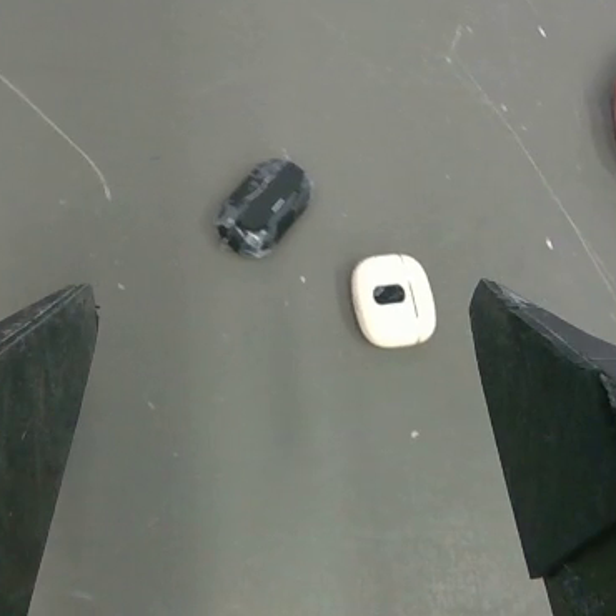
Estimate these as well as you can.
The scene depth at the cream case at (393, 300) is 364 millimeters.
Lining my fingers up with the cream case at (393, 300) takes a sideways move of 63 millimeters right.
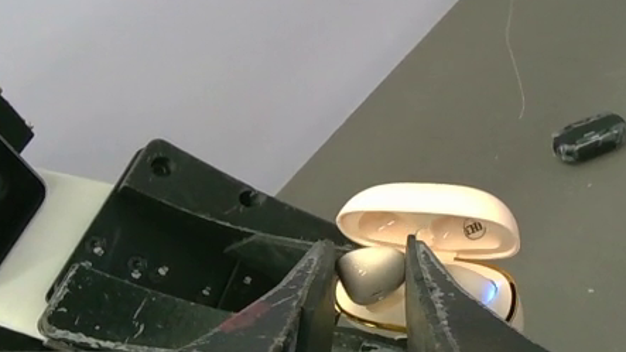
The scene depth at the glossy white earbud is 151 millimeters.
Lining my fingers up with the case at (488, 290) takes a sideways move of 32 millimeters right.
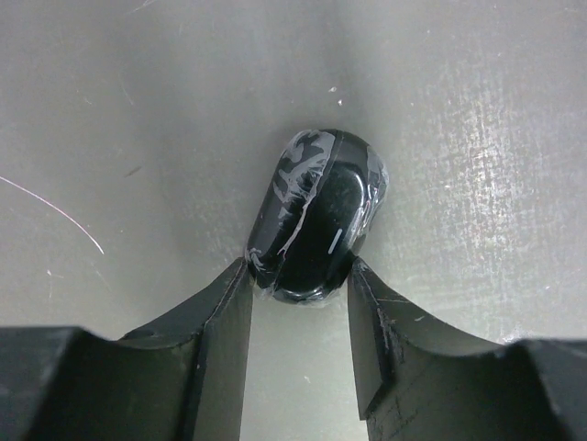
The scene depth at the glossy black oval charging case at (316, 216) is 121 millimeters.
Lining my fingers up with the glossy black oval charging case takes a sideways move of 5 millimeters right.
